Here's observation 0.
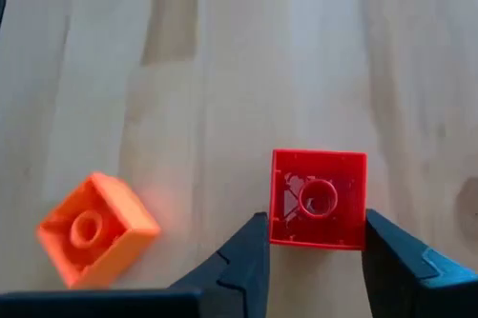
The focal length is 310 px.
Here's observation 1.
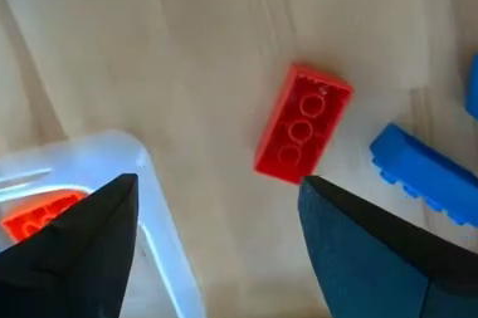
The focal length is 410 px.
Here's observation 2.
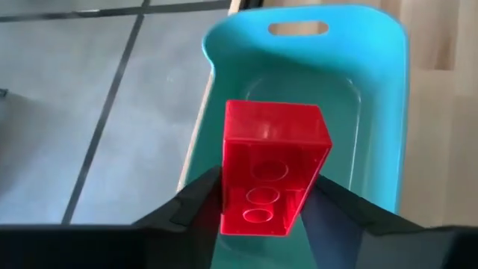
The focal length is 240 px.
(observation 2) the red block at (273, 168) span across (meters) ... 0.031
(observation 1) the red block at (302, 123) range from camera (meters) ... 0.223
